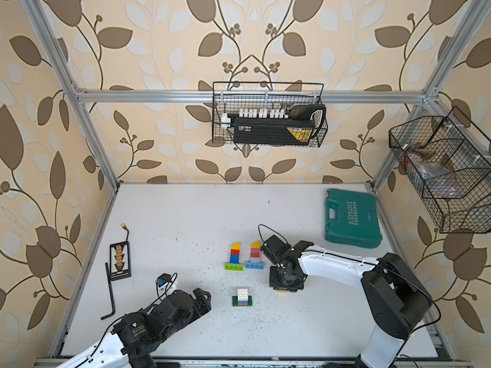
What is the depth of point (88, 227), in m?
1.069
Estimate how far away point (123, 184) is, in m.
1.258
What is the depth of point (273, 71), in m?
0.882
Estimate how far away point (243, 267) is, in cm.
96.4
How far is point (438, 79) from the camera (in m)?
0.871
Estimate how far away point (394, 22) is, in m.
0.776
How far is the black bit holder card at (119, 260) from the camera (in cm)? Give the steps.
Endpoints: (119, 243), (119, 278)
Actual span ~ 12.9 cm
Span in pixels = 278 - 243 = 35 px
Focal length ~ 270 px
Depth = focal length * actual span / span in pixels = 270 * 12.9 / 35 = 99.5 cm
